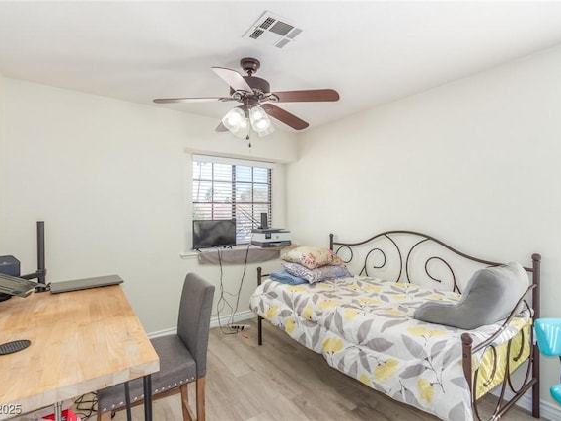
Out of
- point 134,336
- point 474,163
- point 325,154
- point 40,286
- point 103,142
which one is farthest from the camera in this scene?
point 325,154

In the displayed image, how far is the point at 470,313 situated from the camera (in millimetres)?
1521

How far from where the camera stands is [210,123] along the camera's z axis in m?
3.30

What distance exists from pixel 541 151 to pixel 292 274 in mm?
2110

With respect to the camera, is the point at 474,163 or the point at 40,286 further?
the point at 474,163

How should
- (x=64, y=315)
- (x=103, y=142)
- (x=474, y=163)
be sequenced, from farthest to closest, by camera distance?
(x=103, y=142) > (x=474, y=163) > (x=64, y=315)

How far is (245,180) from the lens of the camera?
378 cm

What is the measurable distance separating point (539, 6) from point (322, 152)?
7.41ft

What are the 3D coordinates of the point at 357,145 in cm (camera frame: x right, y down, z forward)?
(84, -71, 316)

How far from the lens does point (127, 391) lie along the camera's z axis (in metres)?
1.04

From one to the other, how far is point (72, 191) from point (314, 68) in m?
2.30

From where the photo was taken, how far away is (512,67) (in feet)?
6.75

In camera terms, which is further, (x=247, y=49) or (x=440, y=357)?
(x=247, y=49)

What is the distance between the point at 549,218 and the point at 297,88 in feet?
6.71

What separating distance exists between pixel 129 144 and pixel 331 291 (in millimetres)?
2366

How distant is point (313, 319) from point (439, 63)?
2.11m

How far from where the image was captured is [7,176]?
90.0 inches

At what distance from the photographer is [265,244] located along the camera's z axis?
3.34 metres

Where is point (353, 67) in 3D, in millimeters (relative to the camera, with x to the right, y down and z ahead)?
(546, -1068, 2157)

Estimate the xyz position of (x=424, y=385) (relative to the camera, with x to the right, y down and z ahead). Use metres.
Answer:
(0.72, 0.88, 1.45)

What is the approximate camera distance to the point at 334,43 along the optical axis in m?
1.86

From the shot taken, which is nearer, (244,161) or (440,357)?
(440,357)

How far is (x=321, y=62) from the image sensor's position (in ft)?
6.82
